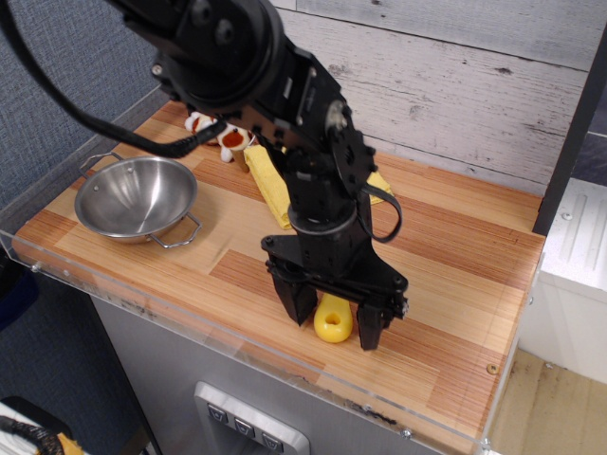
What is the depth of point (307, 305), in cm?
41.2
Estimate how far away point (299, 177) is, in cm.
30.5
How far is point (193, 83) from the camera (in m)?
0.208
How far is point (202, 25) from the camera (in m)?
0.180
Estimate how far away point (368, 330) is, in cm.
36.5
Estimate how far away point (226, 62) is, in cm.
19.6
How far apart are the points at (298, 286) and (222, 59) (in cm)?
22.0
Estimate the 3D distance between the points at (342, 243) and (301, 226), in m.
0.029
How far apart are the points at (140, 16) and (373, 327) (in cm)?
23.9
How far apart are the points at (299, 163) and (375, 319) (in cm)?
11.1
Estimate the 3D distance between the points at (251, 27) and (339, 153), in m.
0.094
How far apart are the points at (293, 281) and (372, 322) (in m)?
0.060
